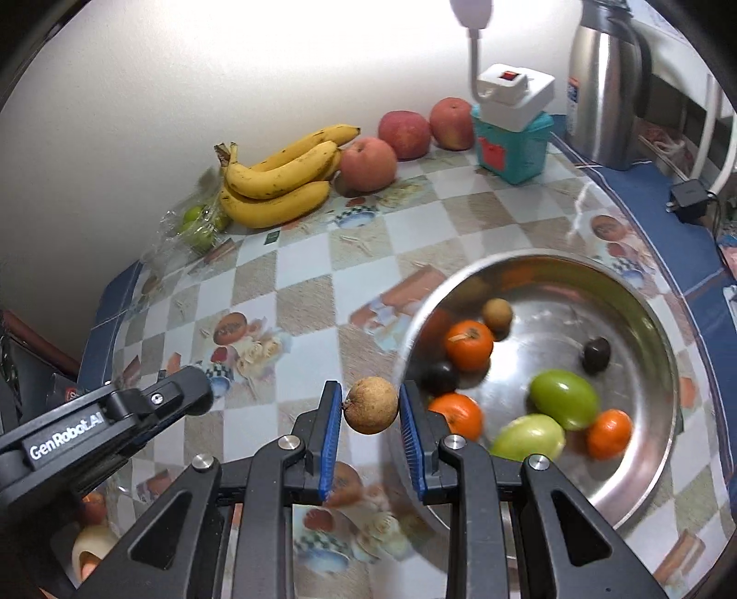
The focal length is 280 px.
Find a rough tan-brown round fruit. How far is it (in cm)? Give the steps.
Position in the image: (371, 404)
Opposite edges: (370, 376), (370, 435)
Size in the image = 435 - 376 = 59 px
Actual size: about 2.6 cm
Depth = focal length * actual size / size in the image = 280 * 2.6 / 59 = 12.3 cm
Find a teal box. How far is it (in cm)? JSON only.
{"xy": [514, 148], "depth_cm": 23.4}
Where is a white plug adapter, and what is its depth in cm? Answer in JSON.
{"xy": [514, 95], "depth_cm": 16.9}
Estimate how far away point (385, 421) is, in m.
0.116
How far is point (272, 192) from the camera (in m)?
0.323
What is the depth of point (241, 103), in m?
0.312
